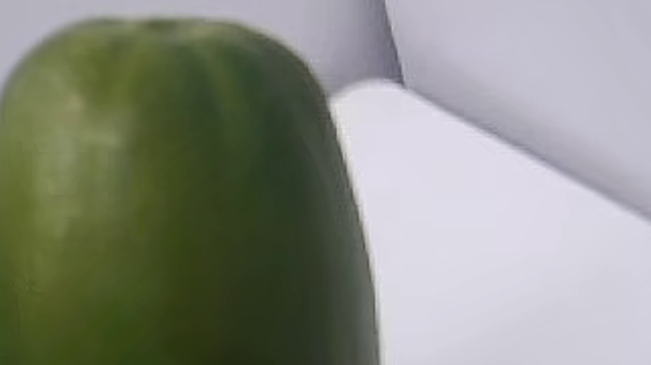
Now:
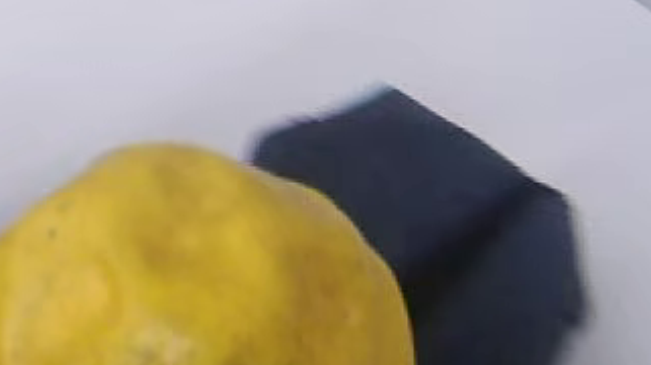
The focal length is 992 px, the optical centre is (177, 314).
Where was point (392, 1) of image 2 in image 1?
[520, 341]
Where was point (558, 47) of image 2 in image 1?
out of view
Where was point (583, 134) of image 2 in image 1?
out of view
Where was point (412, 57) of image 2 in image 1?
out of view
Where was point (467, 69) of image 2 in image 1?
out of view
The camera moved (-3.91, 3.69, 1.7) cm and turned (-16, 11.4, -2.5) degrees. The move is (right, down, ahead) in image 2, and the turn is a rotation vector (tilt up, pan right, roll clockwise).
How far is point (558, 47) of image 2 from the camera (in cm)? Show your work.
Same point in image 1: out of view, so can't triangulate
Depth by eye ≈ 53.3 cm
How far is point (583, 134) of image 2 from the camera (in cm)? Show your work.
Same point in image 1: out of view, so can't triangulate
Depth by eye ≈ 50.2 cm
